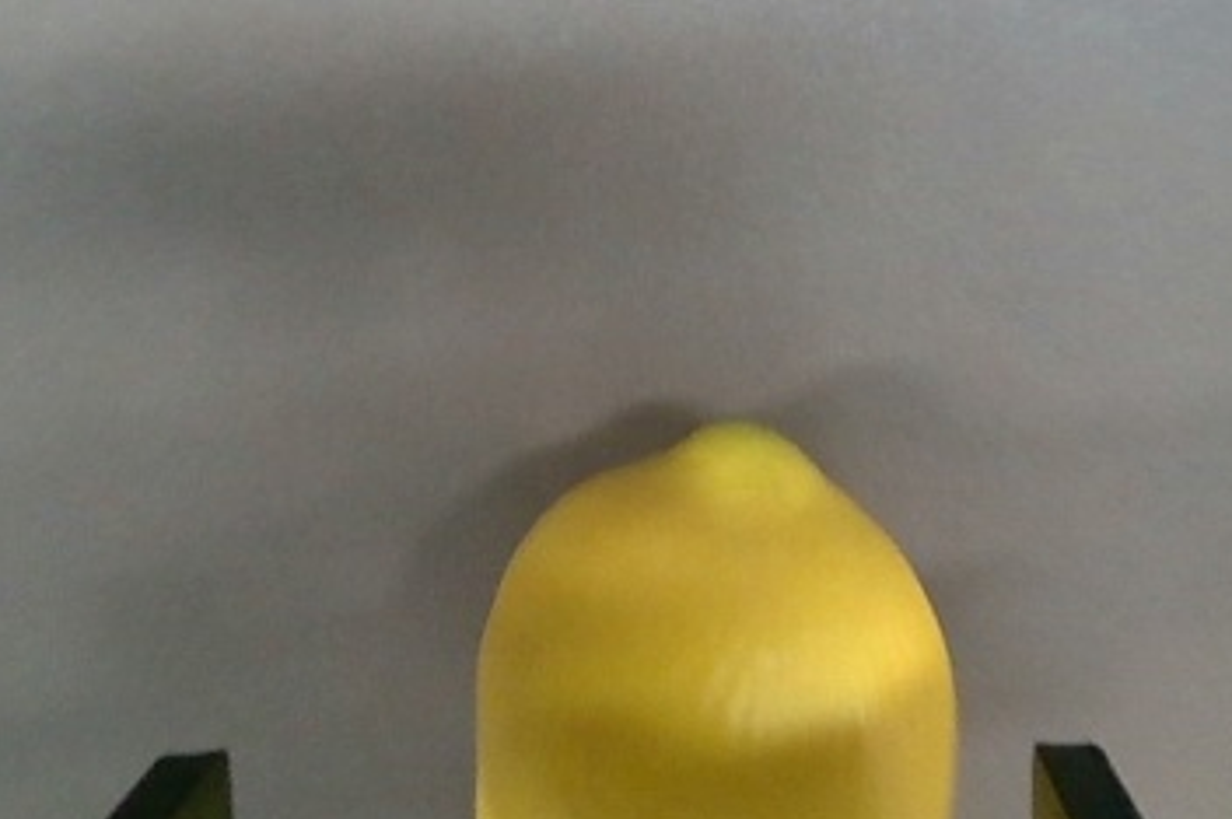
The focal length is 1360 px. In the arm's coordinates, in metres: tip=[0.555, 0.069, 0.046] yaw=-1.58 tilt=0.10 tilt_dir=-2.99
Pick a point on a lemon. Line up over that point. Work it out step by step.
Lemon: at (719, 684)
Where the gripper would land: (633, 771)
Error right in the picture ≈ 0.010 m
Error up in the picture ≈ 0.011 m
Picture right, in the arm's axes = (cos(yaw), sin(yaw)) = (cos(-1.58), sin(-1.58)) = (-0.009, -1.000)
Picture up, in the arm's axes = (-sin(yaw), cos(yaw)) = (1.000, -0.009)
Move = error right × picture right + error up × picture up = 0.010 × (-0.009, -1.000) + 0.011 × (1.000, -0.009) = (0.011, -0.010) m
New position = tip + move = (0.555, 0.069) + (0.011, -0.010) = (0.566, 0.059) m
Length of the move = √(0.011² + (-0.010)²) = 0.015 m
Lined up before moving (within 0.02 m)? 0.015 < 0.02, so yes
